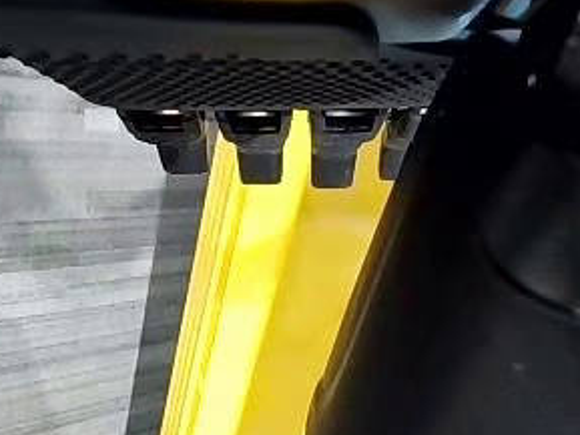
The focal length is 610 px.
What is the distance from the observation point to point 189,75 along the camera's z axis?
77 millimetres

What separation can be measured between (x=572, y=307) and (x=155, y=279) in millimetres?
857

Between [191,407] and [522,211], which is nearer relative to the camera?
[522,211]

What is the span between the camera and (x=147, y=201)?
81.6cm

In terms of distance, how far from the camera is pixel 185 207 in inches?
33.61

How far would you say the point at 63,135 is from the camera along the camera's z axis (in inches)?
27.91

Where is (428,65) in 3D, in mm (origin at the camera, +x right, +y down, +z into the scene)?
(16, -17, 69)

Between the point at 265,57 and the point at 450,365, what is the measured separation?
38 mm

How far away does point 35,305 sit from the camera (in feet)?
2.607

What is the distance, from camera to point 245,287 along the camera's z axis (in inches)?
27.57

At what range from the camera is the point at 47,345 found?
83.4 cm

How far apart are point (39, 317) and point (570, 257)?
2.757ft

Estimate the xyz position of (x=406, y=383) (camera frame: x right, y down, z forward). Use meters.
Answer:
(0.013, 0.018, 0.066)

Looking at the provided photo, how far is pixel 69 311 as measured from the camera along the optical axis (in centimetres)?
82.9

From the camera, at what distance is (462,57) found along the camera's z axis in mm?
62

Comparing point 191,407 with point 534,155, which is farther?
point 191,407

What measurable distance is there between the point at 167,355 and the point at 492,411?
0.946 metres

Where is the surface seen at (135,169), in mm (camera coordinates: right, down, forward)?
(-197, -61, 784)

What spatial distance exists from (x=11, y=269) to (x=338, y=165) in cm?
69.4

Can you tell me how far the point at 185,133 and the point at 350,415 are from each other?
0.071 meters
